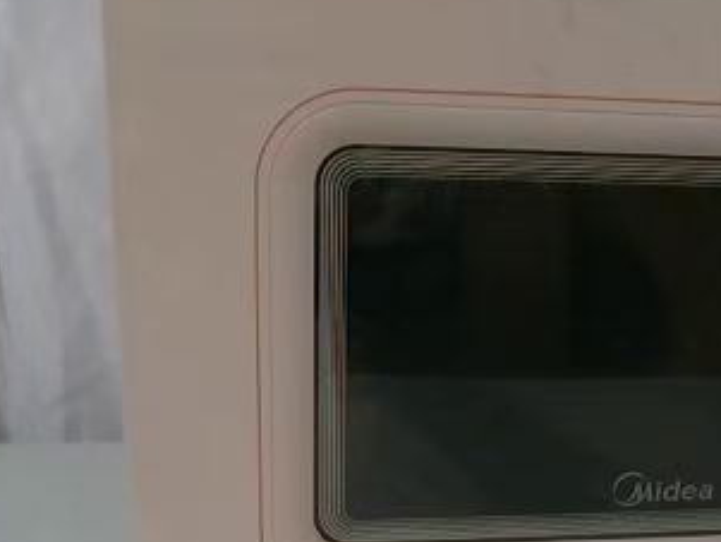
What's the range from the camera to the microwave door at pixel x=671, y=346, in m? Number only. 0.29
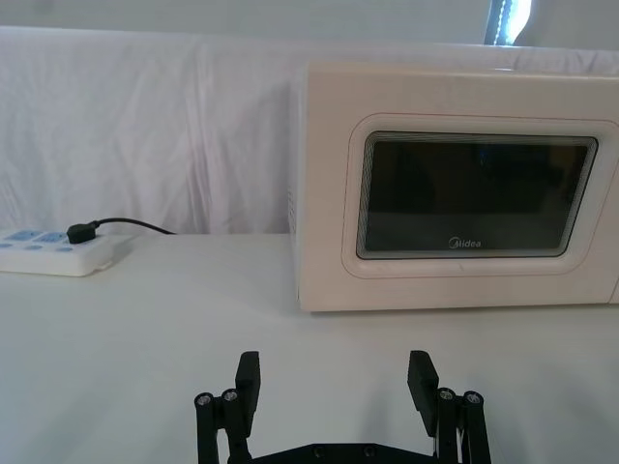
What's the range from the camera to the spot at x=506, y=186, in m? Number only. 0.37
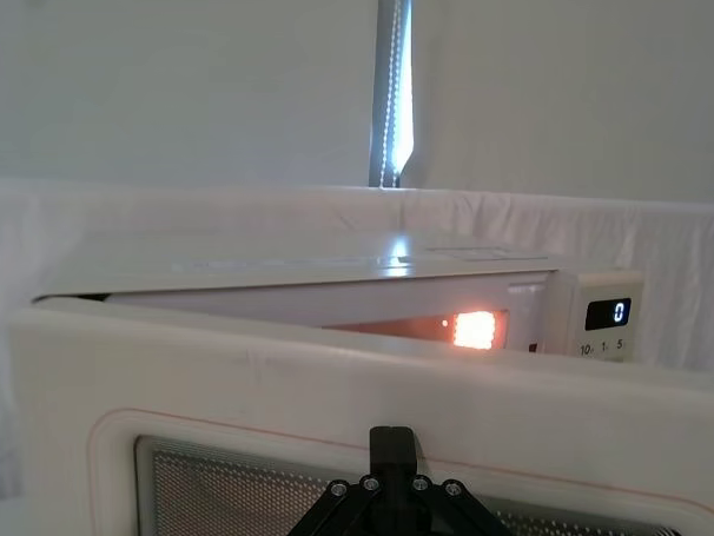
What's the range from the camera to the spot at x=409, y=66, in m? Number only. 0.87
